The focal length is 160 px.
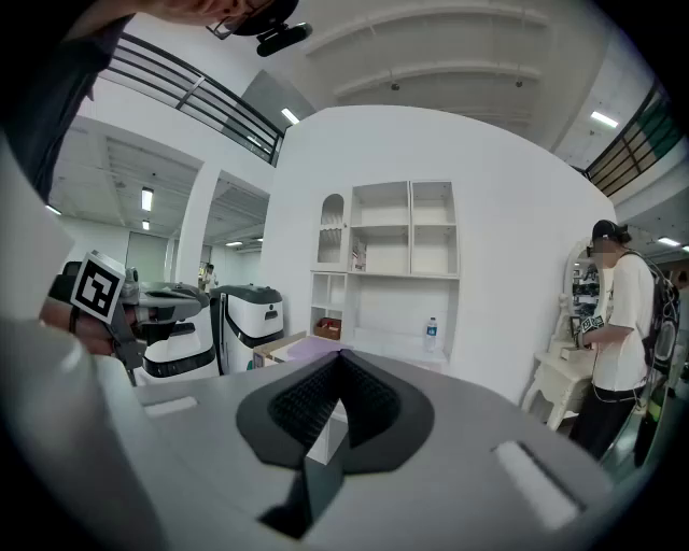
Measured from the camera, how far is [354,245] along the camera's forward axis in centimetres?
113.9

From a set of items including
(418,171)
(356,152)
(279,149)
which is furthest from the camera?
(279,149)

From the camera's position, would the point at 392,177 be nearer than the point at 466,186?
No

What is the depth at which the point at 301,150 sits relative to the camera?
5.937 ft

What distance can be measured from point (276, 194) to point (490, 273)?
2.401m

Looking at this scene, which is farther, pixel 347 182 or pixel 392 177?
pixel 347 182

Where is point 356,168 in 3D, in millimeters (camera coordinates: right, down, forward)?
(131, -1011, 1410)

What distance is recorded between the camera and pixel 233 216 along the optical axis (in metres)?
3.117

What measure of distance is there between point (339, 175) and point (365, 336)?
1.495 m

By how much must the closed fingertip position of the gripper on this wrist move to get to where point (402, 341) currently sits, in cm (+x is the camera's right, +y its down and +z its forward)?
(40.9, 41.8, 92.4)

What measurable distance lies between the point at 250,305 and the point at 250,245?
139.36 inches

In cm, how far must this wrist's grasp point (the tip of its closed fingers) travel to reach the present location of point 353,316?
111.2

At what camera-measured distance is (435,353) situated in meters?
0.833

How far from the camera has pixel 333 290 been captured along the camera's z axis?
138.2 centimetres

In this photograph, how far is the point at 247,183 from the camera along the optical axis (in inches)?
68.41

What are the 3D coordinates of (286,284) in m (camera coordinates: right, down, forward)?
(-0.608, 0.126, 1.696)

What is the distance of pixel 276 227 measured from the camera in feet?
6.108

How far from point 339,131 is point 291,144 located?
2.736 feet

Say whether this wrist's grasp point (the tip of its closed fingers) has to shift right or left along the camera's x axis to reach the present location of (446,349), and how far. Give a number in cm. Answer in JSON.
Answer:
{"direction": "right", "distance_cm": 66.6}

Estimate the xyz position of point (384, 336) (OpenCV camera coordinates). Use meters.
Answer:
(0.305, 0.466, 1.132)

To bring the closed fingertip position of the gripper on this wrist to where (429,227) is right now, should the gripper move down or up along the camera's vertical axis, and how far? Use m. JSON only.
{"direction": "up", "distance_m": 0.360}

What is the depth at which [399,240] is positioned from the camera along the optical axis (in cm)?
118.4

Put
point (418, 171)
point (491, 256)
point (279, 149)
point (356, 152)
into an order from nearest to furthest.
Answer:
1. point (491, 256)
2. point (418, 171)
3. point (356, 152)
4. point (279, 149)

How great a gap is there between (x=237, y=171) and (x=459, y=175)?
2.306 meters

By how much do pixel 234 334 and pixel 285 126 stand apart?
3.128m

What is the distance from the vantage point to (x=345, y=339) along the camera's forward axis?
1053mm

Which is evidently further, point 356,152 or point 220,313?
point 356,152
